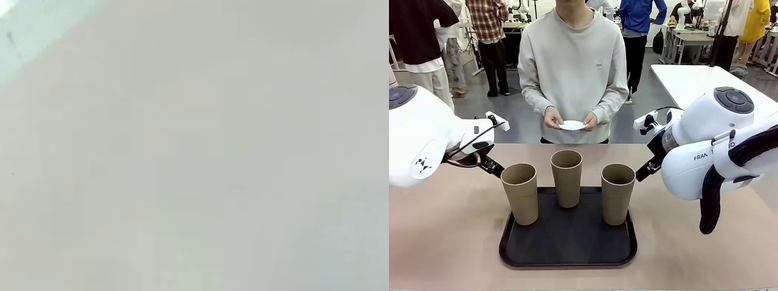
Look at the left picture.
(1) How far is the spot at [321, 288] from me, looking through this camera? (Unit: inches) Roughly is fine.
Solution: 11 inches
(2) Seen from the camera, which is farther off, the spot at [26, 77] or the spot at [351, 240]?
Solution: the spot at [26, 77]
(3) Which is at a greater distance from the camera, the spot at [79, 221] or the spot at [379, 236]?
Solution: the spot at [79, 221]
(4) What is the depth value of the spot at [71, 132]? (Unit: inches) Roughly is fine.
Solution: 14 inches
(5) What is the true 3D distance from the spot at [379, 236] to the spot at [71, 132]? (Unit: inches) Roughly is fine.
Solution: 8 inches
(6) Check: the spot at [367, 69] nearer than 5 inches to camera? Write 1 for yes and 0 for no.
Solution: 0
